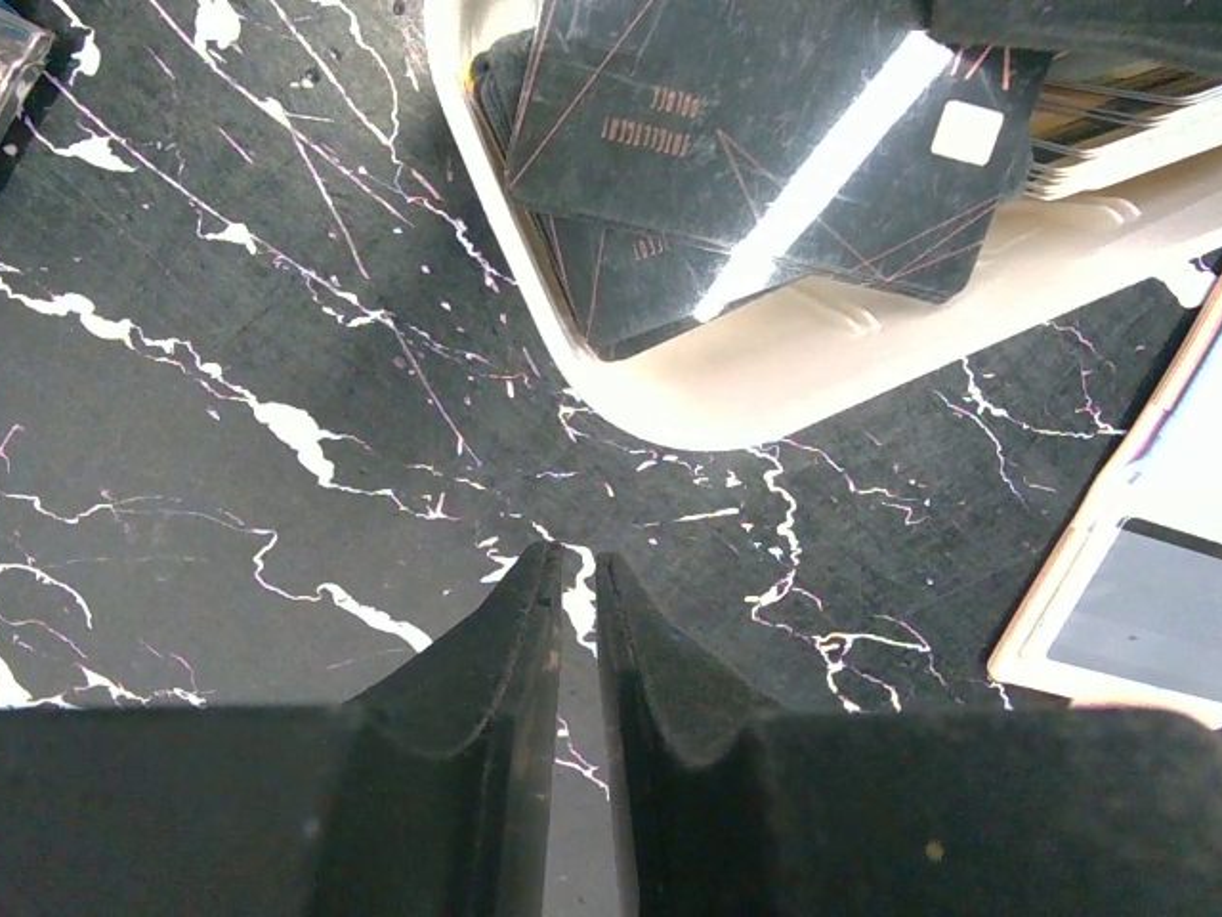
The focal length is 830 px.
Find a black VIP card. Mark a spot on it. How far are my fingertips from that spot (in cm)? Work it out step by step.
Where the fingertips would meet: pixel (573, 565), depth ≈ 14.9 cm
Black VIP card: pixel (766, 128), depth ≈ 13.6 cm
Ahead = object depth - fingertip depth = 13.6 - 14.9 = -1.3 cm
Right of the fingertips ≈ 3.2 cm
Down from the fingertips ≈ -7.3 cm
Total distance = √(ahead² + right² + down²) = √((-1.3)² + 3.2² + (-7.3)²) = 8.1 cm
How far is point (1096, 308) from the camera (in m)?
0.233
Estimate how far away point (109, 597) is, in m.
0.234
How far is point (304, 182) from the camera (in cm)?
19.7
